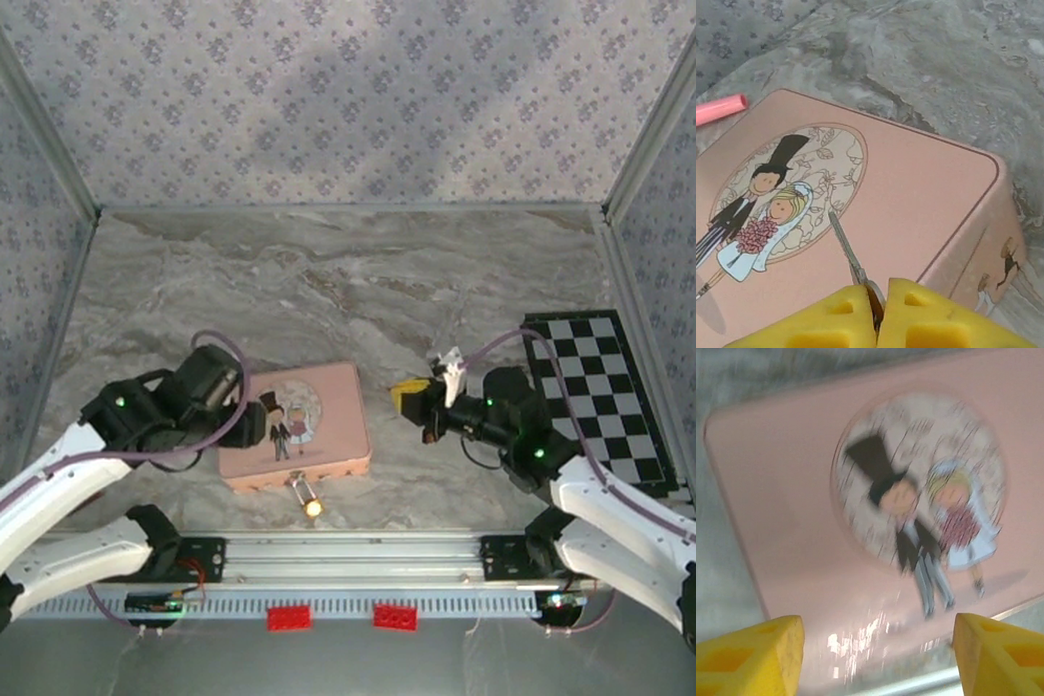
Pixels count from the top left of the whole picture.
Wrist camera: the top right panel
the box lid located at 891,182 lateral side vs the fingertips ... right
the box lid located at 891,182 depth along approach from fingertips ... 13.3 cm
